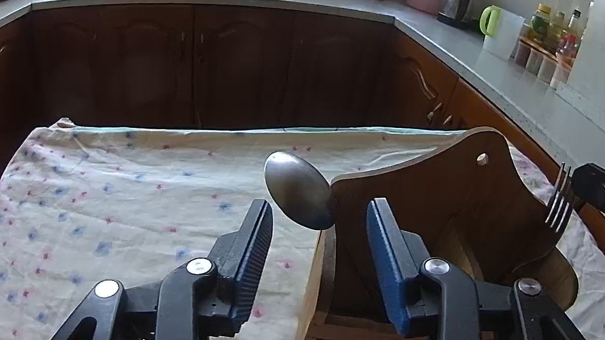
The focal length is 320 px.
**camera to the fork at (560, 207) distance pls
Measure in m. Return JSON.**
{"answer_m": 0.143}

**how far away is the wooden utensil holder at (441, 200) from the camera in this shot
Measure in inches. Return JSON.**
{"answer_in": 6.1}

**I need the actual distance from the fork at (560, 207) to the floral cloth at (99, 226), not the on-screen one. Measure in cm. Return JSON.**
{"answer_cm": 36.8}

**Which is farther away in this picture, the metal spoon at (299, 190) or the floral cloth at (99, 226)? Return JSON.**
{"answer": "floral cloth"}

